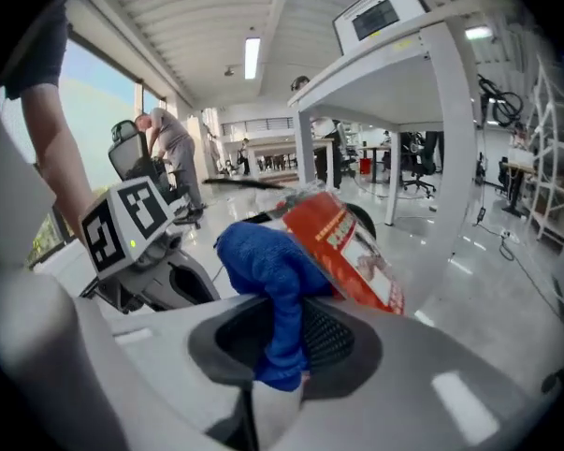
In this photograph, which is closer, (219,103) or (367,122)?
(367,122)

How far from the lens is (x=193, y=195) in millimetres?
1516

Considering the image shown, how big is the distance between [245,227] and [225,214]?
5.810 feet

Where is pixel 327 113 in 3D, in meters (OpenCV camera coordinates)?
(0.193, -0.481, 0.491)

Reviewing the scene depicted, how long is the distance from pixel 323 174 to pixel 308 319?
2.172 m

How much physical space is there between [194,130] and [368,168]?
5.009 m

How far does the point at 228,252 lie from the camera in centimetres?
10.0

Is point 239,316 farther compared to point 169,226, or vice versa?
point 169,226

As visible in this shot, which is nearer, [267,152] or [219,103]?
[267,152]

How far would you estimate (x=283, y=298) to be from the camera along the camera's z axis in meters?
0.088

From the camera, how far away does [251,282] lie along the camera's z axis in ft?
0.313

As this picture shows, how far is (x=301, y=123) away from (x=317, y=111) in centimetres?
10.4

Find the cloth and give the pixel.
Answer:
(273, 274)

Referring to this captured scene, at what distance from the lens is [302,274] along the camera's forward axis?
0.309 ft

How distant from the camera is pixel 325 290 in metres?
0.096

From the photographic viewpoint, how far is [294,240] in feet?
0.322

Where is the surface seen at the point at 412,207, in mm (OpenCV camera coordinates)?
(1414, -195, 1188)

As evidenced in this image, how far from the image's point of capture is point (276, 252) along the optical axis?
93 millimetres
